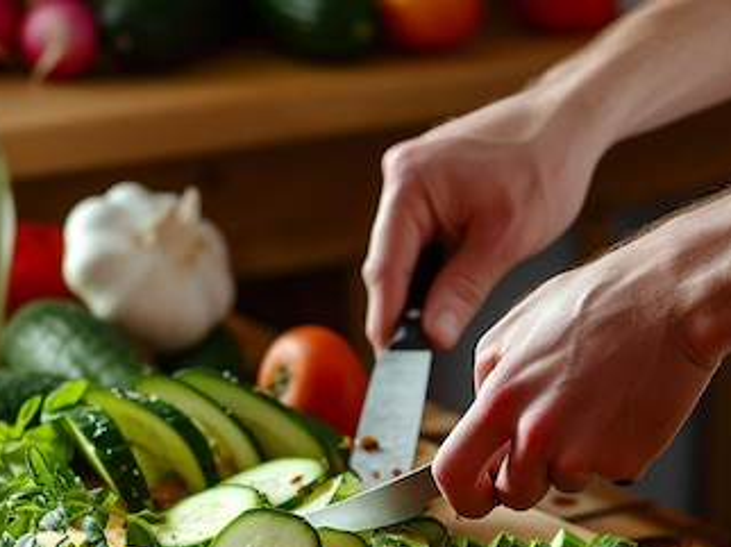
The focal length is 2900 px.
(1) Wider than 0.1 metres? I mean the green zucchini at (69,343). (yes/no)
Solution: No
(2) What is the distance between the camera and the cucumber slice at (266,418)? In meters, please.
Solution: 1.78 metres
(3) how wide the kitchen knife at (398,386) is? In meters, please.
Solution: 0.04 metres
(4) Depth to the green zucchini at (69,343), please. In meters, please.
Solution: 1.92 metres
